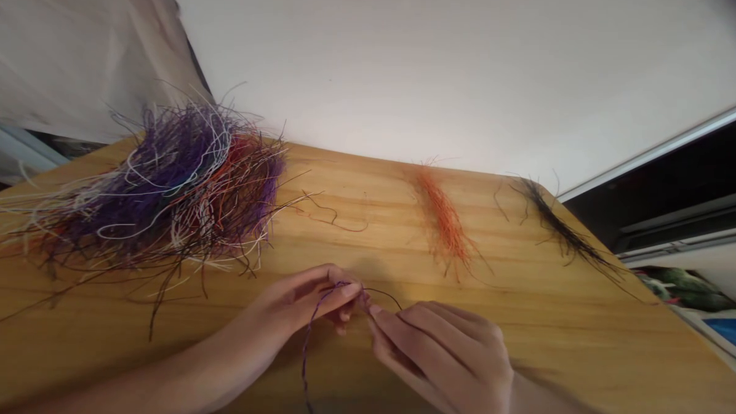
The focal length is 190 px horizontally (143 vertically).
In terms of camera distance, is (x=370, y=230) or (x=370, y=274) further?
(x=370, y=230)

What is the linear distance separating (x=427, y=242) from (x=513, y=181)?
330 millimetres

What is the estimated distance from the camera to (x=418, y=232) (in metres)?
0.294

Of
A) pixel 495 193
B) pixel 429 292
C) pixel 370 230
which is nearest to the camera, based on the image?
pixel 429 292

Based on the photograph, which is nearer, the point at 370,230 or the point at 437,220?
the point at 370,230

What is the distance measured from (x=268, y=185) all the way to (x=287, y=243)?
11.8 centimetres

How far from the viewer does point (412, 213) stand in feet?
1.065

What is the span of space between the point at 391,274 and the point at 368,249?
50 millimetres

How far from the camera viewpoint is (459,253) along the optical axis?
0.273 m

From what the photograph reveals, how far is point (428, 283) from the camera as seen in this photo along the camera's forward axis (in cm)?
23.4

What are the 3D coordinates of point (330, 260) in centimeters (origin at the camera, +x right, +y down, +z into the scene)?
(-4.6, 8.7, 22.9)

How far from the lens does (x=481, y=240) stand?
0.307 meters

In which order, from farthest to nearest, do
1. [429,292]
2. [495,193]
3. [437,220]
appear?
[495,193] > [437,220] > [429,292]

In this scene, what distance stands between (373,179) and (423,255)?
0.665ft

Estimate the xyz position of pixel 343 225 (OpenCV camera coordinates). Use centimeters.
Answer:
(-3.6, 3.5, 27.4)

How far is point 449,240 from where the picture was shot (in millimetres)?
292

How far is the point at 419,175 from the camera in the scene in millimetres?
417

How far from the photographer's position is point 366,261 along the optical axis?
0.786ft

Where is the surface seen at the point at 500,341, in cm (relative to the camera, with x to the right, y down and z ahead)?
(8.2, 11.0, 11.8)

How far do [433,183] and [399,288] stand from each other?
27.8cm

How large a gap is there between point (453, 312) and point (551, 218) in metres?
0.376

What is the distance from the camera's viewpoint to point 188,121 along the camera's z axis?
27.5 centimetres
